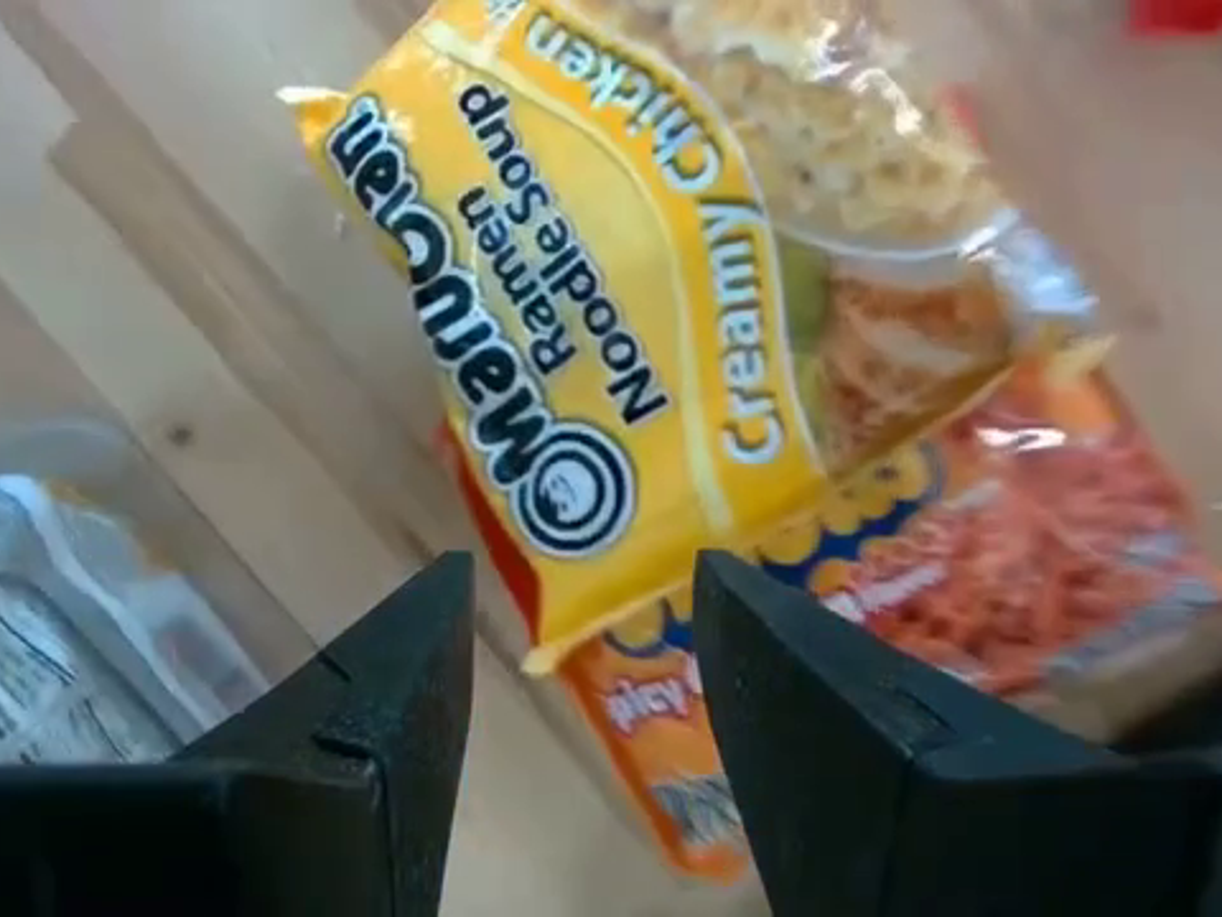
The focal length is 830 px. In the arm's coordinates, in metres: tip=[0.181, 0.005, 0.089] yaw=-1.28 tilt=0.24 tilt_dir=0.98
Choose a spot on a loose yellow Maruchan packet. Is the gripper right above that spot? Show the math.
Loose yellow Maruchan packet: at (658, 332)
Where the gripper would land: (618, 537)
Error right in the picture: about 0.005 m
Error up in the picture: about 0.035 m
Picture right, in the arm's axes = (cos(yaw), sin(yaw)) = (cos(-1.28), sin(-1.28)) = (0.287, -0.958)
Picture up, in the arm's axes = (-sin(yaw), cos(yaw)) = (0.958, 0.287)
Move = error right * picture right + error up * picture up = 0.005 * (0.287, -0.958) + 0.035 * (0.958, 0.287) = (0.035, 0.005) m
Target = tip + move = (0.181, 0.005) + (0.035, 0.005) = (0.216, 0.010) m
Distance to move = sqrt(0.035^2 + 0.005^2) = 0.035 m
Lined up (within 0.02 m)? 0.035 >= 0.02, so no
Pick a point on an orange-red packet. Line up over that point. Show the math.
Orange-red packet: at (961, 599)
Where the gripper would land: (618, 537)
Error right in the picture: about 0.063 m
Error up in the picture: about -0.015 m
Picture right, in the arm's axes = (cos(yaw), sin(yaw)) = (cos(-1.28), sin(-1.28)) = (0.287, -0.958)
Picture up, in the arm's axes = (-sin(yaw), cos(yaw)) = (0.958, 0.287)
Move = error right * picture right + error up * picture up = 0.063 * (0.287, -0.958) + (-0.015) * (0.958, 0.287) = (0.004, -0.065) m
Target = tip + move = (0.181, 0.005) + (0.004, -0.065) = (0.185, -0.060) m
Distance to move = sqrt(0.004^2 + (-0.065)^2) = 0.065 m
Lined up before moving (within 0.02 m)? 0.065 >= 0.02, so no
